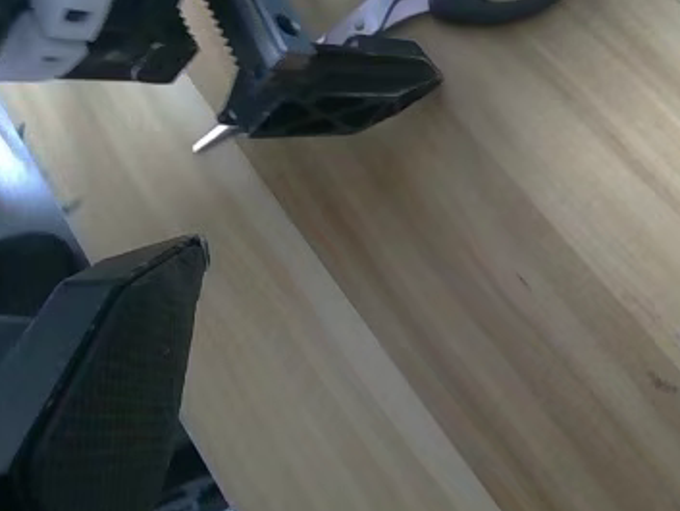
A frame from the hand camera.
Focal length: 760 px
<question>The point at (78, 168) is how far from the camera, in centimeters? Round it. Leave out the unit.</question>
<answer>25</answer>
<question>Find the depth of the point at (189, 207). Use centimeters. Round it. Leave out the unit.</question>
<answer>24</answer>
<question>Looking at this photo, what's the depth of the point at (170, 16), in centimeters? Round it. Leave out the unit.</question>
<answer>18</answer>
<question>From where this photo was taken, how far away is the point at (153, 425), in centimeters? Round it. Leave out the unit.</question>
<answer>9</answer>
